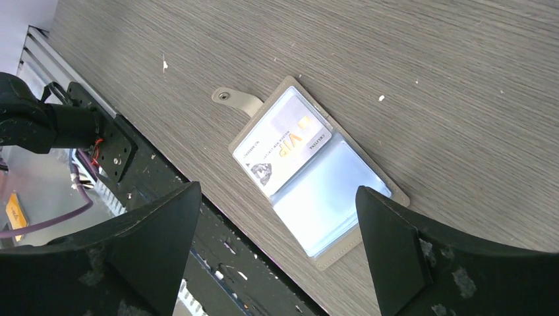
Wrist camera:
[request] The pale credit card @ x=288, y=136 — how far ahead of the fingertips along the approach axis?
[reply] Counting only the direction the gripper points, the pale credit card @ x=288, y=136 is ahead of the jaw tips by 10.6 cm.
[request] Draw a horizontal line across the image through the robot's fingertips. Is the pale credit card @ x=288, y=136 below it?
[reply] No.
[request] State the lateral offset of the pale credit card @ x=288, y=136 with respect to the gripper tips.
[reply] With respect to the gripper tips, the lateral displacement of the pale credit card @ x=288, y=136 is 1.0 cm right.
